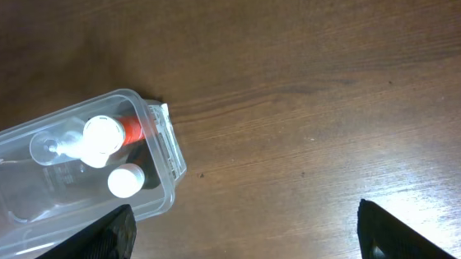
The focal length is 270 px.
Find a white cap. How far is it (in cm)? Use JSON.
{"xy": [127, 176], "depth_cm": 25.3}
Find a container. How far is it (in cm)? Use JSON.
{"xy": [43, 195], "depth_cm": 39.2}
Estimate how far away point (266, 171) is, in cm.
35.6
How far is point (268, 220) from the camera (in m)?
0.362
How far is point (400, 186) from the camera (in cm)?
34.1
